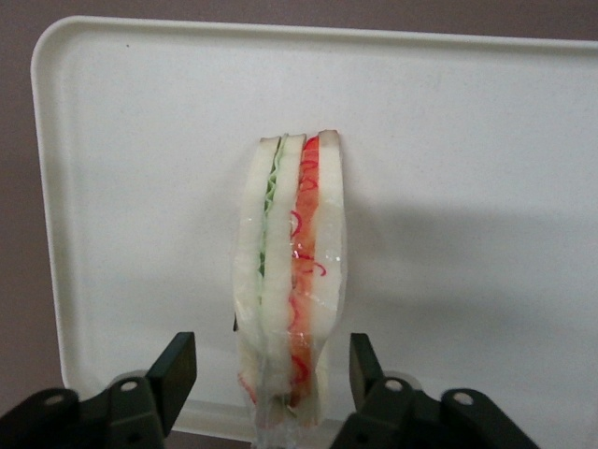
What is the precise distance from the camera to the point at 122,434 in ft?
0.276

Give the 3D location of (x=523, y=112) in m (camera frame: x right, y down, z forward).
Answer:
(0.121, -0.063, 0.195)

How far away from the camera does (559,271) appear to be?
0.213 metres

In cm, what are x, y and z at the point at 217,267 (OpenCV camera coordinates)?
(-5.5, 2.5, 23.7)

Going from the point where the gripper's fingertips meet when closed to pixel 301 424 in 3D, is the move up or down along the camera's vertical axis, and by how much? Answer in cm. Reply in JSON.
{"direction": "down", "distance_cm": 2.5}

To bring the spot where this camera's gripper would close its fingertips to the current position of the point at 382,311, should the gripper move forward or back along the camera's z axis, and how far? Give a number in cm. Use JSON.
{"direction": "forward", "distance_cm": 6.8}

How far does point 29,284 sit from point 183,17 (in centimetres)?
21.2

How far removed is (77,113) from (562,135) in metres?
0.283

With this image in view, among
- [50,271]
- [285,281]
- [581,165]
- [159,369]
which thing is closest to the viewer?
[159,369]

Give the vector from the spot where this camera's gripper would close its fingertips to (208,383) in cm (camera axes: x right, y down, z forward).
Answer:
(-5.4, 5.8, 9.6)

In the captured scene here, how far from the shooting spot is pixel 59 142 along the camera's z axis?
0.226 m

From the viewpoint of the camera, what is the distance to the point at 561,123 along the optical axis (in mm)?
195

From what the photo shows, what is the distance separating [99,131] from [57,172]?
39 mm

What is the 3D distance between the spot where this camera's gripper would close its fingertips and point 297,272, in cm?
3.7

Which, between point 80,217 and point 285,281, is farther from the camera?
point 80,217

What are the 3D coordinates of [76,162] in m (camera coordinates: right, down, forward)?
(-0.144, -0.043, 0.231)

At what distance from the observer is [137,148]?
224mm

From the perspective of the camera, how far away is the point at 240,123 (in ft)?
0.701

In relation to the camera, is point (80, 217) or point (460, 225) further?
point (80, 217)

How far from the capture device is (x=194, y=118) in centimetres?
21.6

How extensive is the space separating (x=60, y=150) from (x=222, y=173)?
10.6 cm

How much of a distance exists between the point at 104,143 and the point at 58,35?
0.062 meters

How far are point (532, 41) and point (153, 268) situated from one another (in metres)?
0.254

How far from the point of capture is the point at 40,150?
0.220m

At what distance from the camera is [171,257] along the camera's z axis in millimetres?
239

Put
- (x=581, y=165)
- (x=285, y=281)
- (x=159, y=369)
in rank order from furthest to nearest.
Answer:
(x=581, y=165) → (x=285, y=281) → (x=159, y=369)

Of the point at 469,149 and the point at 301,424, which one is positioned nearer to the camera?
the point at 301,424
